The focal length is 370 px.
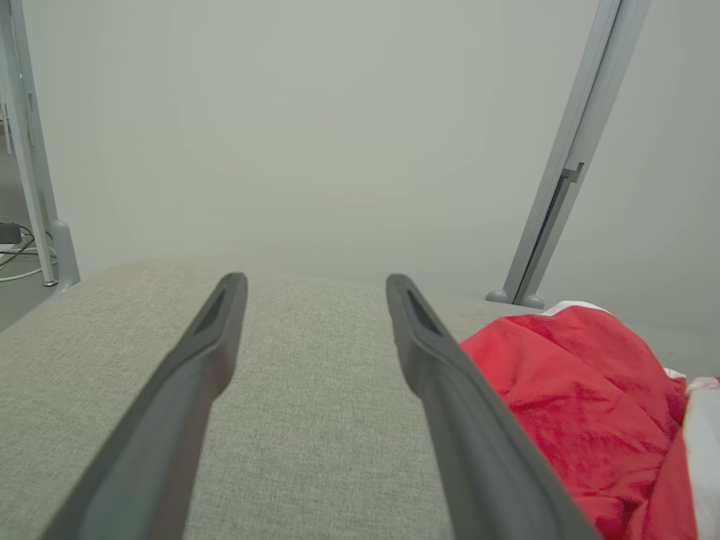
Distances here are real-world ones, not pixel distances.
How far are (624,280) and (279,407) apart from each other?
0.746m

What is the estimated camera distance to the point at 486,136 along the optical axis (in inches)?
25.41

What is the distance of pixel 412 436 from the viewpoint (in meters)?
0.255

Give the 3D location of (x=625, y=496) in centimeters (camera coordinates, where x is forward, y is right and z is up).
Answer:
(19.8, 13.6, -11.7)

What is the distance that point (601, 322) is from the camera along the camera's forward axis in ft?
1.057

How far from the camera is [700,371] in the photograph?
37.6 centimetres

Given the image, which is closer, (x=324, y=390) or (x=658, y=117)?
(x=324, y=390)

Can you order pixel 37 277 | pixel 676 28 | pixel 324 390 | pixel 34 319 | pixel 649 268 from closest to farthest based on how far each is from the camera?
pixel 324 390 → pixel 34 319 → pixel 676 28 → pixel 649 268 → pixel 37 277

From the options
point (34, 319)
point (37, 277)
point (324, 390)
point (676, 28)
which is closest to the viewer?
point (324, 390)

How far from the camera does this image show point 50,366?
26.5 cm

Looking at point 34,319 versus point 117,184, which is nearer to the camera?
point 34,319

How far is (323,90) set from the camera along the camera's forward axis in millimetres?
628

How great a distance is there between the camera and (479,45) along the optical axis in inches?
23.00

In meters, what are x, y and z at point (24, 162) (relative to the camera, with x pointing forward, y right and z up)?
(0.802, -0.821, 0.264)

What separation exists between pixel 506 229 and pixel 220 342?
28.05 inches

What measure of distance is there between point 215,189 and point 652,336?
729mm

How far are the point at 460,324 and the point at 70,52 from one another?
0.836 meters

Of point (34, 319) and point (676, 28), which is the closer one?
point (34, 319)

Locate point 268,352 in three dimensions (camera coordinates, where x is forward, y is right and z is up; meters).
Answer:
(0.312, -0.079, -0.071)

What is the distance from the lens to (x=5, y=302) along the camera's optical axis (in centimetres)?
94.0

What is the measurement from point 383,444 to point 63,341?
28.0 cm

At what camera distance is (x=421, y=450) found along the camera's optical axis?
0.805 feet

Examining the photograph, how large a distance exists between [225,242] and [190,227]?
84 mm
